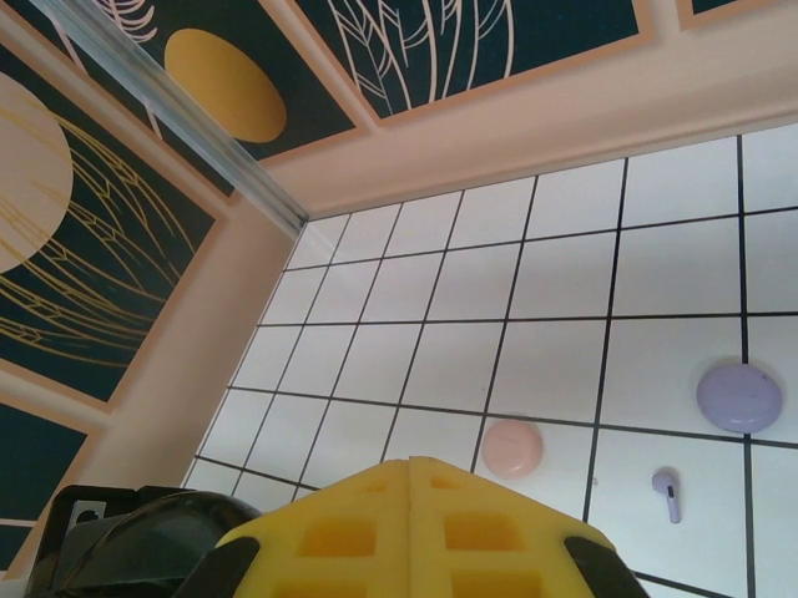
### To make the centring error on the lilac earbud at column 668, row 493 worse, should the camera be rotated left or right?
left

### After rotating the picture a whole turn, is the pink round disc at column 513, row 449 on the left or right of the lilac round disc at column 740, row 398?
left

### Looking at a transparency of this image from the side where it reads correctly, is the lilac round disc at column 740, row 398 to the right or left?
right

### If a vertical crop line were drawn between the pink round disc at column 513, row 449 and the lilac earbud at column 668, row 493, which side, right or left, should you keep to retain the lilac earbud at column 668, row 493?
right

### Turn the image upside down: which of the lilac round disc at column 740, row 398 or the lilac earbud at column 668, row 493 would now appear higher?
the lilac earbud

